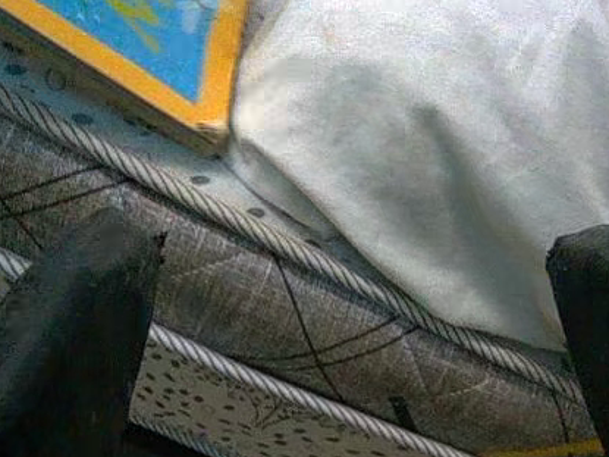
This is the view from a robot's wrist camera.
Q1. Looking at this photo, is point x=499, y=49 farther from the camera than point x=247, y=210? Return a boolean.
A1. False

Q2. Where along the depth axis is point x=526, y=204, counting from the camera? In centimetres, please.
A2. 22.2cm.

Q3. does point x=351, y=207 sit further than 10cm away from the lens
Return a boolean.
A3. True

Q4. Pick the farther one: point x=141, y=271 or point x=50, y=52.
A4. Point x=50, y=52.

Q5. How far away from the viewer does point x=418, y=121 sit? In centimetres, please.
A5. 22.2cm.

